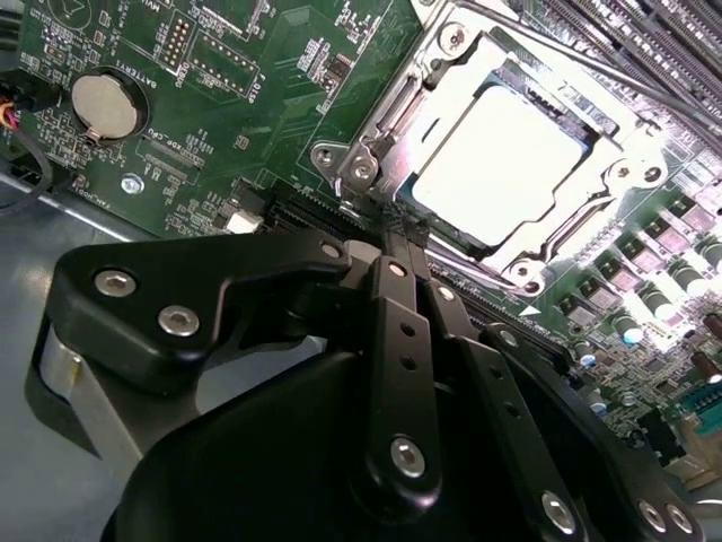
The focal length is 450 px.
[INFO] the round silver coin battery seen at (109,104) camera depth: 137 mm
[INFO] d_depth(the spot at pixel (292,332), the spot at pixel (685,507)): 29 mm
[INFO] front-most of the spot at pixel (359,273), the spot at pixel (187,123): the spot at pixel (359,273)
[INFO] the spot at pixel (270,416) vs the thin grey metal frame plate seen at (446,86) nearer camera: the spot at pixel (270,416)
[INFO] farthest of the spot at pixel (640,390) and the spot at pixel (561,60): the spot at pixel (640,390)
